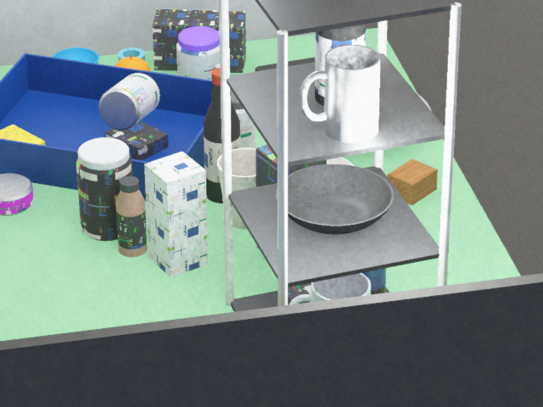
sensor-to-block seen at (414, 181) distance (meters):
3.26
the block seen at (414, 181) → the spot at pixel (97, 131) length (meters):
0.59
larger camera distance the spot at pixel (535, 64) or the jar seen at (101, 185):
spot at pixel (535, 64)
